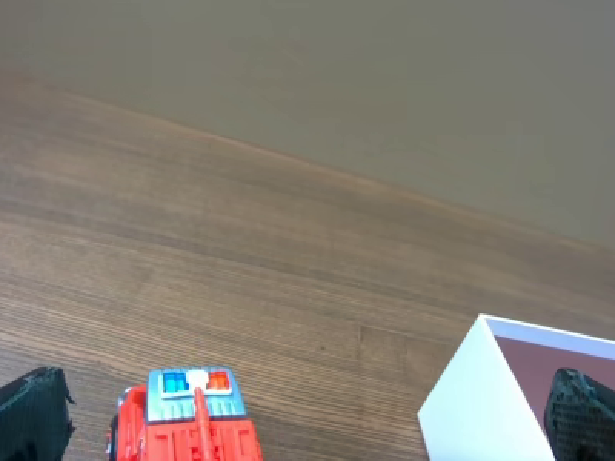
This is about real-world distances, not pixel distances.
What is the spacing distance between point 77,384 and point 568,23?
55.4 cm

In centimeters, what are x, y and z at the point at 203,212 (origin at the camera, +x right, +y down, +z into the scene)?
(-9.5, -1.6, 46.1)

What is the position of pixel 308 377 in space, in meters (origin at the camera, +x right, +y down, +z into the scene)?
(0.001, 0.096, 0.331)

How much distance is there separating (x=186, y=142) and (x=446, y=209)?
1.069 ft

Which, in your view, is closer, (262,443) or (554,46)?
(262,443)

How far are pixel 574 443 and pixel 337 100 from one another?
1.726 feet

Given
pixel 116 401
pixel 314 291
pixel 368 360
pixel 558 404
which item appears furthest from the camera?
pixel 314 291

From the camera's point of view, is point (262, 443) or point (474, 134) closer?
point (262, 443)

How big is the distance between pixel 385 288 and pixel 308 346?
116 mm

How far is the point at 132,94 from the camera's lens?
23.31 inches

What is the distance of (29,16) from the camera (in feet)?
1.807

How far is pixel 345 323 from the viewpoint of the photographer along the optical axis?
15.29 inches

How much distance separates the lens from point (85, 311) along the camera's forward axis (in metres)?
0.323

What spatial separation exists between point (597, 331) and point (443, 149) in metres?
0.257

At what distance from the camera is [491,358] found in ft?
0.870

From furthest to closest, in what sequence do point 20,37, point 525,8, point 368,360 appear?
1. point 20,37
2. point 525,8
3. point 368,360

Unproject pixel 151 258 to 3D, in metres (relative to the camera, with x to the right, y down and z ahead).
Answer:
(-0.120, 0.022, 0.386)

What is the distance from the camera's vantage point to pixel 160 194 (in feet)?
1.527

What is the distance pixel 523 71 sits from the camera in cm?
54.3

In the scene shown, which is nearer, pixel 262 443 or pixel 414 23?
pixel 262 443

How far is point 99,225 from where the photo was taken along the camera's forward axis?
0.402 m

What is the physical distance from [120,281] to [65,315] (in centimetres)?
4.7

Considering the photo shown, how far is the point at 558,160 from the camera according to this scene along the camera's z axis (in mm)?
598
